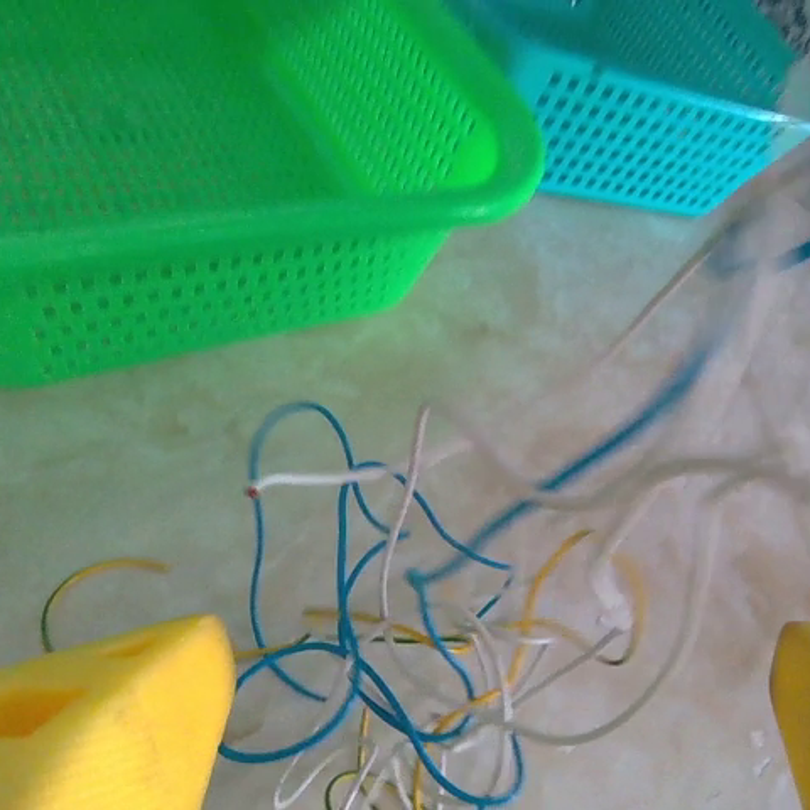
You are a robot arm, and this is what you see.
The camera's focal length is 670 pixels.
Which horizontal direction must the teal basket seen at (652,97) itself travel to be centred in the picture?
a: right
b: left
b
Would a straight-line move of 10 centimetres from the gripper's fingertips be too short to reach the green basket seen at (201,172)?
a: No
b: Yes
b
